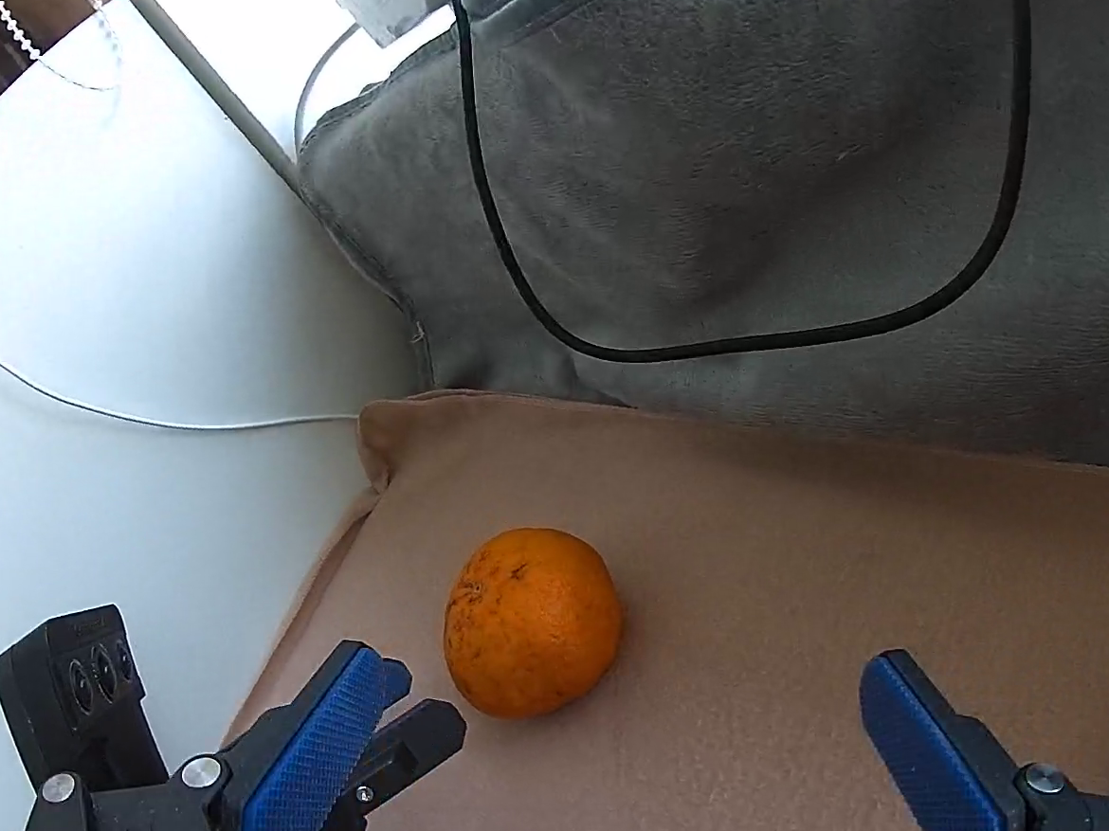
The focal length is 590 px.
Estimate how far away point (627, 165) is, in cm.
15.0
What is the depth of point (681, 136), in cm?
13.2
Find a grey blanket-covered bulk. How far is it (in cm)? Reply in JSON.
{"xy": [748, 116], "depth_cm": 12.0}
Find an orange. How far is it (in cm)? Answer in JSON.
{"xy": [532, 612], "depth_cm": 19.1}
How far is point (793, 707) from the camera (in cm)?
17.6
